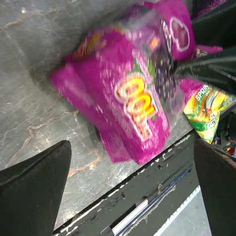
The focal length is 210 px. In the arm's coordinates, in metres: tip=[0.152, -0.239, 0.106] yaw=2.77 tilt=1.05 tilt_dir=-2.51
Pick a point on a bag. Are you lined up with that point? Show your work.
Bag: at (129, 103)
Going straight down, the gripper lands at: (66, 132)
Gap right in the image ≈ 0.027 m
Gap up in the image ≈ 0.030 m
Image right, in the arm's axes = (cos(yaw), sin(yaw)) = (cos(2.77), sin(2.77)) = (-0.932, 0.363)
Image up, in the arm's axes = (-sin(yaw), cos(yaw)) = (-0.363, -0.932)
Move = gap right * image right + gap up * image up = 0.027 * (-0.932, 0.363) + 0.030 * (-0.363, -0.932) = (-0.036, -0.018) m
Target = tip + move = (0.152, -0.239) + (-0.036, -0.018) = (0.116, -0.257) m
Distance to move = sqrt((-0.036)^2 + (-0.018)^2) = 0.040 m
Lined up (within 0.02 m)? 0.040 >= 0.02, so no
